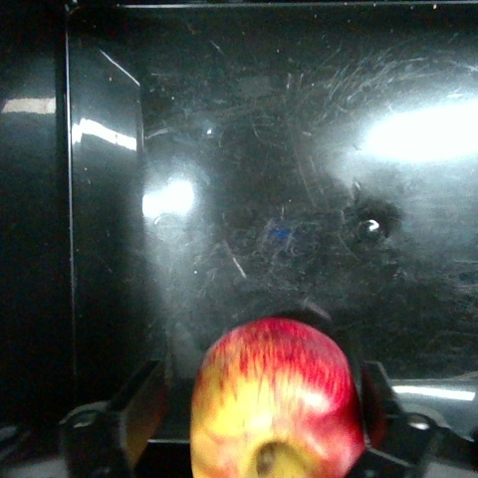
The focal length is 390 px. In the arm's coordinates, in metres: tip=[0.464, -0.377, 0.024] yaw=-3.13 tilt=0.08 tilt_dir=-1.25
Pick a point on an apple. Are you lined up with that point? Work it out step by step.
Apple: at (273, 398)
Spot straight below the gripper: (262, 389)
Error right in the image ≈ 0.007 m
Error up in the image ≈ 0.015 m, after correcting for the viewing angle (in raw pixels, the point is below the landing spot)
Image right, in the arm's axes = (cos(yaw), sin(yaw)) = (cos(-3.13), sin(-3.13)) = (-1.000, -0.012)
Image up, in the arm's axes = (-sin(yaw), cos(yaw)) = (0.012, -1.000)
Move = error right × image right + error up × image up = 0.007 × (-1.000, -0.012) + 0.015 × (0.012, -1.000) = (-0.007, -0.015) m
Target = tip + move = (0.464, -0.377) + (-0.007, -0.015) = (0.457, -0.392) m
Length of the move = √((-0.007)² + (-0.015)²) = 0.017 m
Lined up (within 0.02 m)? 0.017 < 0.02, so yes
